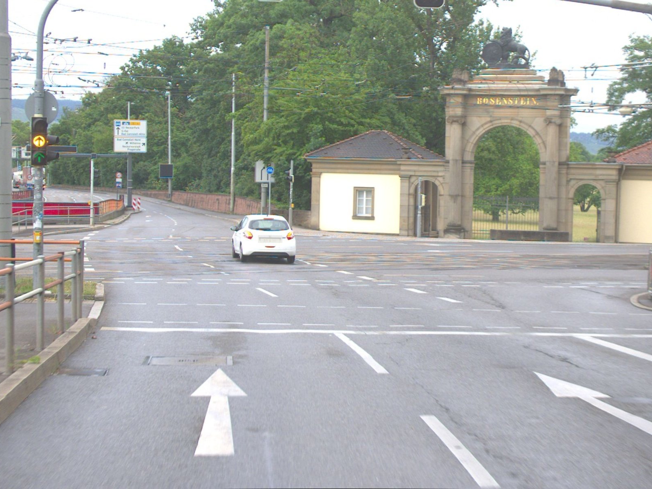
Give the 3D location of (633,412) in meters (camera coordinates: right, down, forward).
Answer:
(2.63, 1.42, 11.93)

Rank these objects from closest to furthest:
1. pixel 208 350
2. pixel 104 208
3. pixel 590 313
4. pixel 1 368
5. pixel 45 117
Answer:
1. pixel 1 368
2. pixel 208 350
3. pixel 45 117
4. pixel 590 313
5. pixel 104 208

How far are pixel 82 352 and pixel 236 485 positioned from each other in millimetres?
7085

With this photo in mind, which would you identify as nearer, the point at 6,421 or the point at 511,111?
the point at 6,421

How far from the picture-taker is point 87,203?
7192 centimetres

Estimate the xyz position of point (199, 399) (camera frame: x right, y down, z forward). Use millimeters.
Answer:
(-1132, 1384, 12515)

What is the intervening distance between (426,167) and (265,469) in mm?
65490

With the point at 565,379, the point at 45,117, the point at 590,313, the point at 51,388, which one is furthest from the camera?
the point at 590,313

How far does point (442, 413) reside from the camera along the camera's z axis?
461 inches

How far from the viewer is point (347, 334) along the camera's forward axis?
19.6 m

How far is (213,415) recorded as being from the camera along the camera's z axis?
11.6 m

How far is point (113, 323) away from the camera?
2052cm

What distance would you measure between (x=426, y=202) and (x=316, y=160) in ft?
22.7

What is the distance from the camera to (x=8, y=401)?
10966 mm

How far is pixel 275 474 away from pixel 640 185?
2587 inches

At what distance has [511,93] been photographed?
71998mm

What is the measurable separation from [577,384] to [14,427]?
19.6 feet

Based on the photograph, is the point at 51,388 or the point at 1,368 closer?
the point at 51,388

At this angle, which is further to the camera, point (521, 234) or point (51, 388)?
point (521, 234)

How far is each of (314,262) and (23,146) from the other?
2185 cm

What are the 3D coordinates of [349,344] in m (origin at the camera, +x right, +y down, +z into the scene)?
(0.30, 1.27, 17.92)

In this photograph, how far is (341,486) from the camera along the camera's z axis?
850 cm

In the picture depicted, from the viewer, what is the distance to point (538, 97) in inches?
2818
